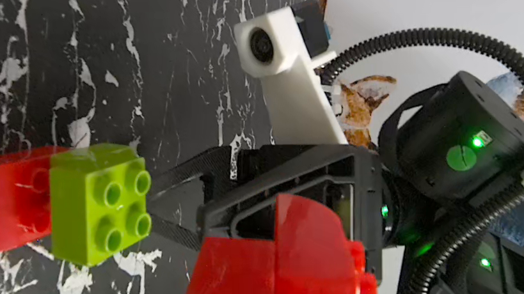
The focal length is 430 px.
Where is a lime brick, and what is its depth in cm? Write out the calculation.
Pixel: (100, 177)
Opposite edges: (51, 206), (146, 204)
Size in the image = √((146 - 51)² + (206 - 204)²) = 95 px
Actual size ≈ 3.6 cm
Depth = focal length · actual size / size in the image = 430 · 3.6 / 95 = 16.3 cm
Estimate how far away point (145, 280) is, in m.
0.26
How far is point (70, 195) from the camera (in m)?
0.15
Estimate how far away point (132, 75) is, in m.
0.25
